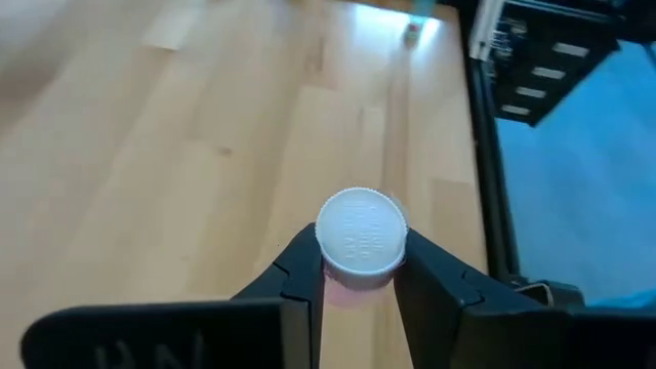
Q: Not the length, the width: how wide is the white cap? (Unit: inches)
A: 1.0 inches.
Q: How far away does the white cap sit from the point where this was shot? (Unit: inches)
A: 3.7 inches.
